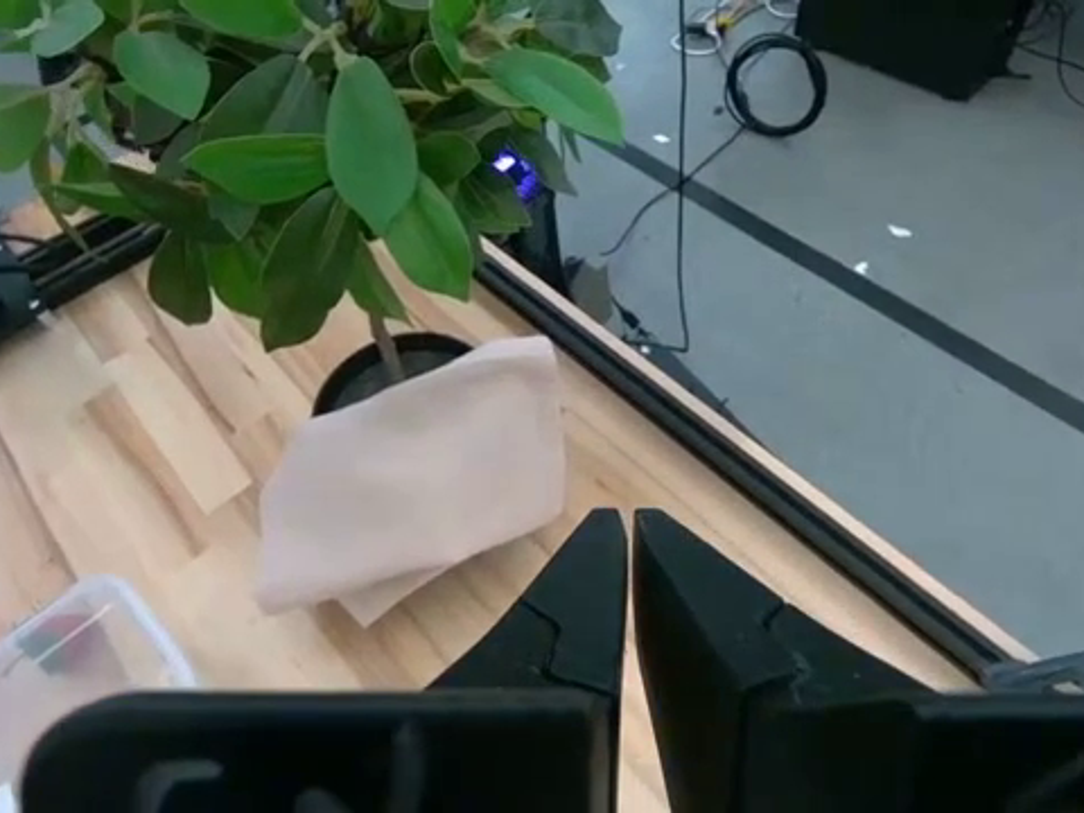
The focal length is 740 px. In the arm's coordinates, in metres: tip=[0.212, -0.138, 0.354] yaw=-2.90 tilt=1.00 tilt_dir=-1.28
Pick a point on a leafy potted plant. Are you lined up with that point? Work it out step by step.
Leafy potted plant: pixel (324, 116)
Where the gripper would land if lowered vertically: below the picture
Error right in the picture ≈ -0.079 m
Error up in the picture ≈ 0.139 m
Picture right, in the arm's axes = (cos(yaw), sin(yaw)) = (cos(-2.90), sin(-2.90)) = (-0.971, -0.239)
Picture up, in the arm's axes = (-sin(yaw), cos(yaw)) = (0.239, -0.971)
Move = error right · picture right + error up · picture up = -0.079 · (-0.971, -0.239) + 0.139 · (0.239, -0.971) = (0.110, -0.116) m
Target = tip + move = (0.212, -0.138) + (0.110, -0.116) = (0.322, -0.254) m
Length of the move = √(0.110² + (-0.116)²) = 0.160 m
Lined up (within 0.02 m)? 0.160 ≥ 0.02, so no
